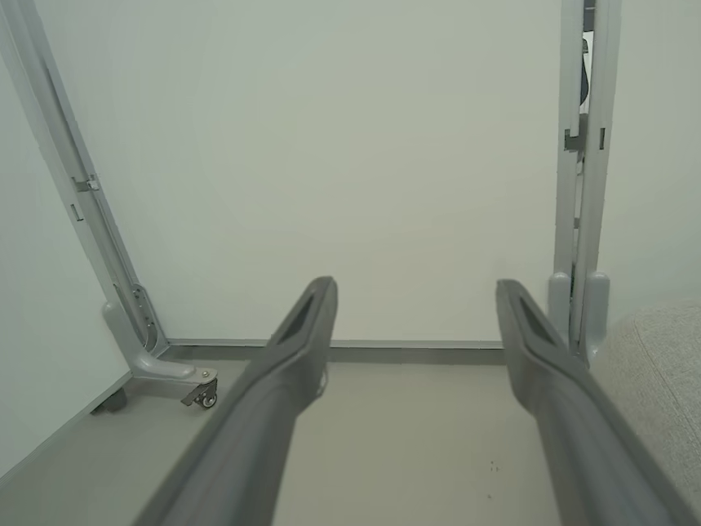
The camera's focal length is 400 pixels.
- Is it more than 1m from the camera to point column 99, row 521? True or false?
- False
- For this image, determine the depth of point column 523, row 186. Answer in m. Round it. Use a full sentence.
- The distance between the lens and point column 523, row 186 is 0.68m.
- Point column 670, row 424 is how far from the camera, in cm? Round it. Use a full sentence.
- Point column 670, row 424 is at a depth of 30cm.
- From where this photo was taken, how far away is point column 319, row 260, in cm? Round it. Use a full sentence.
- The depth of point column 319, row 260 is 86cm.
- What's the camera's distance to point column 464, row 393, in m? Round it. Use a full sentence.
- The range from the camera to point column 464, row 393 is 0.80m.
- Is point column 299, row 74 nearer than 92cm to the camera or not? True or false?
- True
